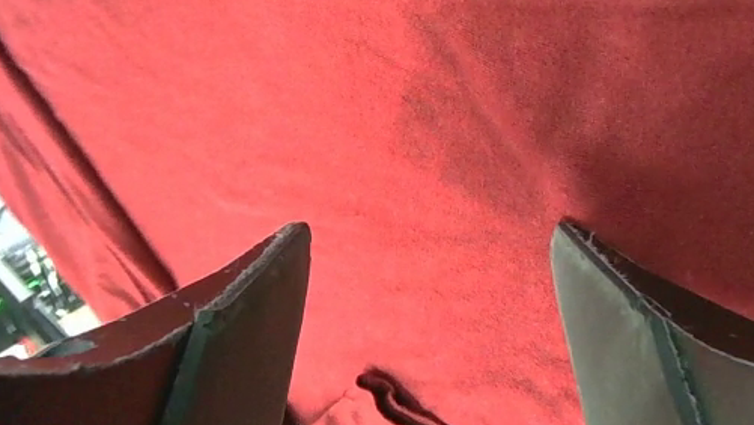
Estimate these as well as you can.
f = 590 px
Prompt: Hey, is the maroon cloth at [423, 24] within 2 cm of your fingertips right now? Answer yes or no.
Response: No.

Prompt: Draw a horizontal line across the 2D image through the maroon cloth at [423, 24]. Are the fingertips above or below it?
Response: Below.

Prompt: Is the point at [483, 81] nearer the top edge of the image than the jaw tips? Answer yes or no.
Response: Yes.

